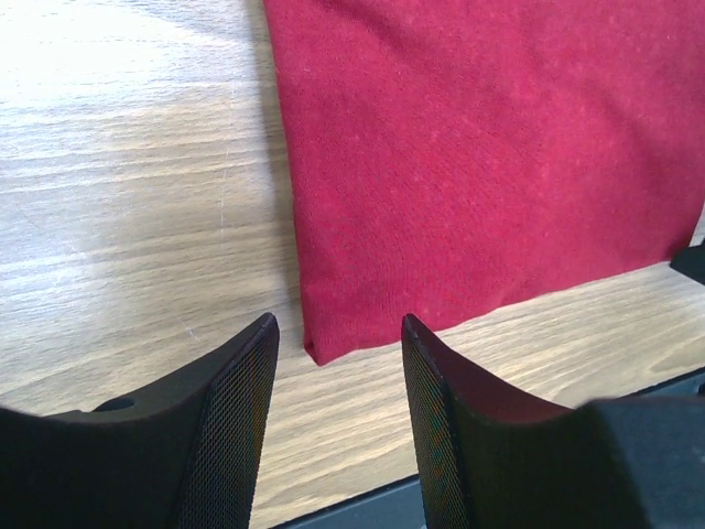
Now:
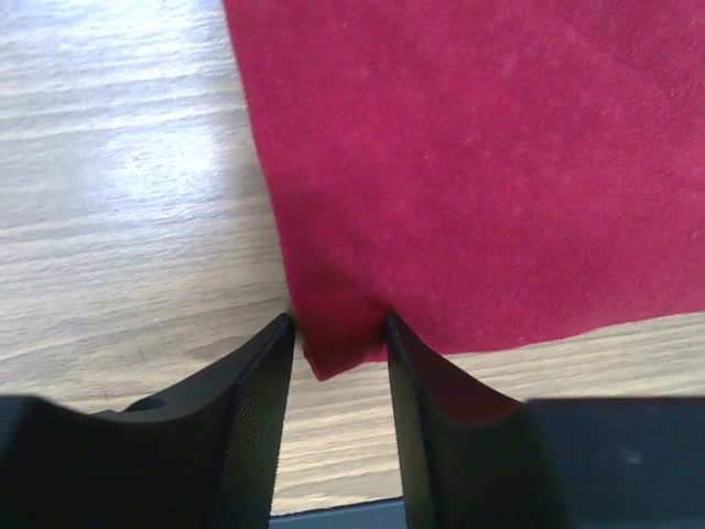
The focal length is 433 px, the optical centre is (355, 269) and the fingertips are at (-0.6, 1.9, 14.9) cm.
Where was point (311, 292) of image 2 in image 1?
[314, 292]
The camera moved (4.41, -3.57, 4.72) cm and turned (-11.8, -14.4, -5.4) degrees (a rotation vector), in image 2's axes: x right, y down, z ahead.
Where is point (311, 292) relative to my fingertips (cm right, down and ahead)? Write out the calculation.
Match in image 1: (314, 292)
Lens distortion: small
With the camera's turn undone = (314, 292) rotated by (11.8, 14.4, 5.4) degrees = (426, 203)
Shift in x = 426 - 311 = 115 px
Pixels from centre = 426 - 355 = 71 px
Depth = (focal length · move right - pixels from centre · move ahead) / shift = (433 · 4.41 - 71 · 4.72) / 115 = (1909.53 - 335.12) / 115 = 1574.41 / 115 = 13.7 cm
Right of the camera = (x - centre x) · depth / focal length = (311 - 355) · 13.7 / 433 = -1.4 cm
Down from the camera = (y - centre y) · depth / focal length = (292 - 269) · 13.7 / 433 = 0.7 cm
Offset = (right, down, depth) - fingertips = (-1.4, 0.7, 13.7) - (-0.6, 1.9, 14.9) = (-0.8, -1.2, -1.2) cm
Between the fingers? maybe
